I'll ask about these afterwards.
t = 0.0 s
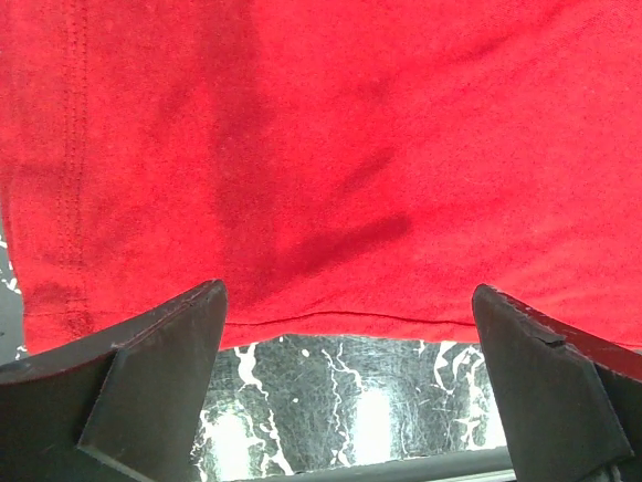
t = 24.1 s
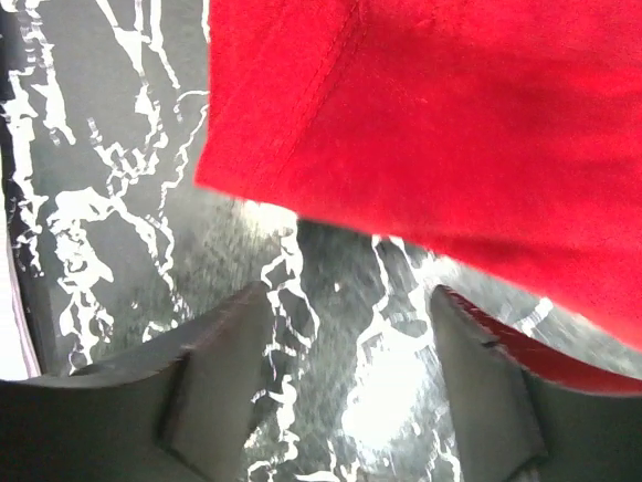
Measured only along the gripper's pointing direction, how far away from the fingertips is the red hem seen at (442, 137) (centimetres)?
2.8 centimetres from the fingertips.
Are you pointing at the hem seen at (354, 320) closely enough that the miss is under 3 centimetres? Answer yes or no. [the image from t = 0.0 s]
no
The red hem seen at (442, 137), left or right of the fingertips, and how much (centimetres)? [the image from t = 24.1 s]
Maybe 2.9 centimetres right.
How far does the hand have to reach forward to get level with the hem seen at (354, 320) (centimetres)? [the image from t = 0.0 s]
2.8 centimetres or so.
